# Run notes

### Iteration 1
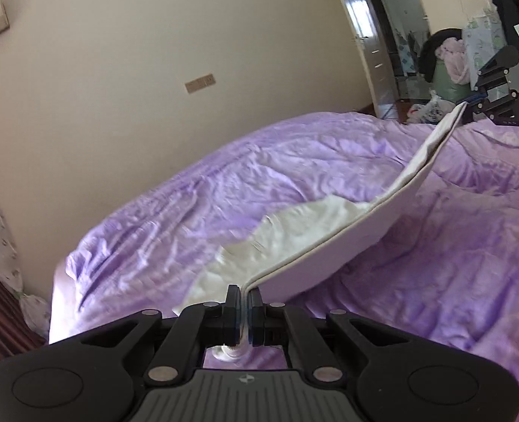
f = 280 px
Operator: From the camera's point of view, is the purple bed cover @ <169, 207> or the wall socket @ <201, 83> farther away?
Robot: wall socket
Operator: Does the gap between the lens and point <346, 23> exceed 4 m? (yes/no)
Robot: No.

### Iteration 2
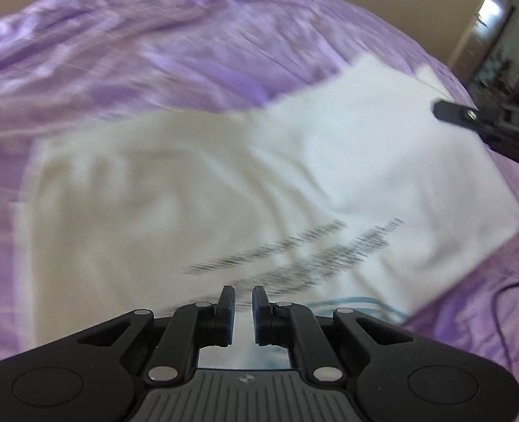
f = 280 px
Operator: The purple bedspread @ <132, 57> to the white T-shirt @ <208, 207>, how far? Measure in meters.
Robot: 0.31
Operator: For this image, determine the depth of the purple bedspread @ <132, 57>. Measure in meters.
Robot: 0.38
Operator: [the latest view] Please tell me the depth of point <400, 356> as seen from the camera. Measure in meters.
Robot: 0.06
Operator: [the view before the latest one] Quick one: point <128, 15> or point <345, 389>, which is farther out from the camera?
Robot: point <128, 15>
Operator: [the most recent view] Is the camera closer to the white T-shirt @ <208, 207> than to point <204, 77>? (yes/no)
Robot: Yes.
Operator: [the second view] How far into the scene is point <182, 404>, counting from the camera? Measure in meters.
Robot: 0.05
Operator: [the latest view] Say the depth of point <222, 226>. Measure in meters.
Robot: 0.26
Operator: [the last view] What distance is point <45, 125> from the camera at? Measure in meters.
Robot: 0.27
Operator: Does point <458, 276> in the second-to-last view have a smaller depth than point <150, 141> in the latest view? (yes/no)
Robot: No.
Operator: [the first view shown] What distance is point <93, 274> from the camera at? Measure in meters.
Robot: 0.75
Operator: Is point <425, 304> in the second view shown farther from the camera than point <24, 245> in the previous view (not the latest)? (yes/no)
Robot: No.
